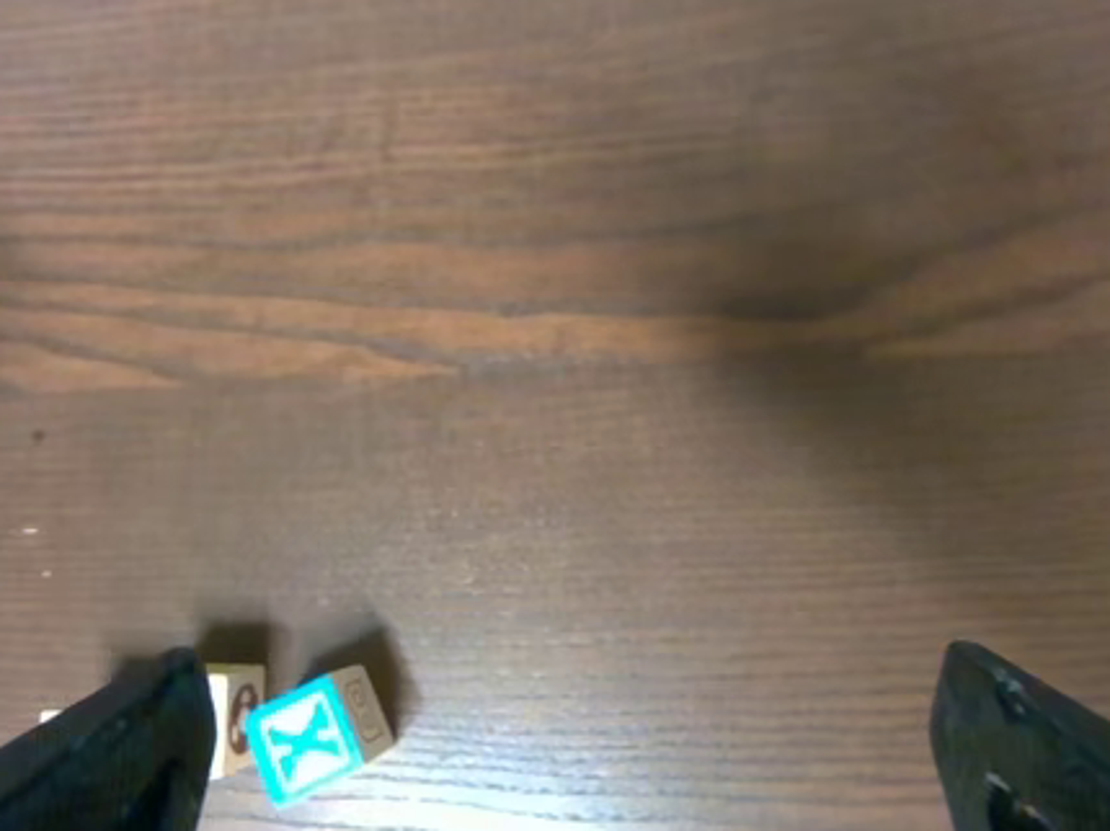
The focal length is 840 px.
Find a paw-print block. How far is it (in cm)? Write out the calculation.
Pixel: (321, 734)
Edge pixels: (260, 762), (378, 703)
Size in pixels = √((378 − 260)² + (762 − 703)²) = 132 px
True size ≈ 3.8 cm
Depth = focal length × true size ÷ size in pixels = 840 × 3.8 ÷ 132 = 24.2 cm
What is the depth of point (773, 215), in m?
0.294
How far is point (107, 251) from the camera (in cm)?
32.2
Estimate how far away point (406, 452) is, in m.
0.293
